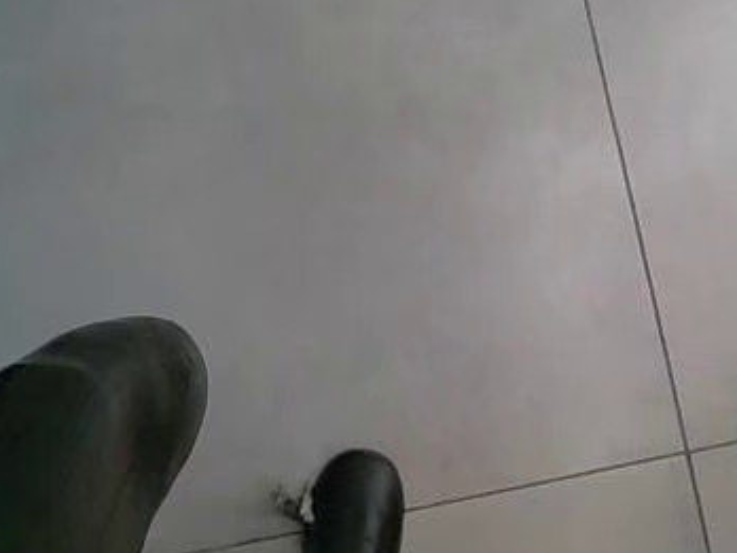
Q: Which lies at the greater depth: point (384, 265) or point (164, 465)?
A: point (384, 265)
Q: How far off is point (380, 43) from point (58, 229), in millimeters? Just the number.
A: 283
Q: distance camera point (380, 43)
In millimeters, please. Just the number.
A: 655
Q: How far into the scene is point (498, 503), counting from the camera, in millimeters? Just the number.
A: 629
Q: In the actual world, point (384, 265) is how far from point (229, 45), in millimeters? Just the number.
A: 206
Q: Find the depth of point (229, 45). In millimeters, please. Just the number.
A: 661
